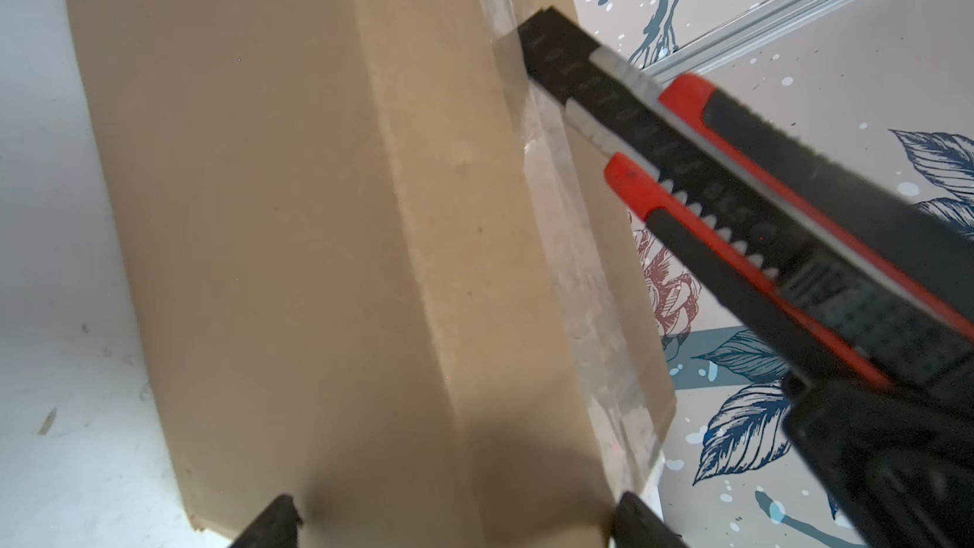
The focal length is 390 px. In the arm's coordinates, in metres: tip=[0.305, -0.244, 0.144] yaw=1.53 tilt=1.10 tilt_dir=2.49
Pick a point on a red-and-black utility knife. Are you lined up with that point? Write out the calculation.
Red-and-black utility knife: at (880, 301)
Spot straight below the gripper: (448, 512)
Error right in the picture ≈ 0.027 m
Error up in the picture ≈ 0.037 m
Picture right, in the arm's axes = (cos(yaw), sin(yaw)) = (cos(1.53), sin(1.53)) = (0.041, 0.999)
Picture up, in the arm's axes = (-sin(yaw), cos(yaw)) = (-0.999, 0.041)
Move = error right × picture right + error up × picture up = 0.027 × (0.041, 0.999) + 0.037 × (-0.999, 0.041) = (-0.036, 0.028) m
New position = tip + move = (0.305, -0.244) + (-0.036, 0.028) = (0.269, -0.216) m
Distance to move = √((-0.036)² + 0.028²) = 0.046 m
Lined up (within 0.02 m)? 0.046 ≥ 0.02, so no
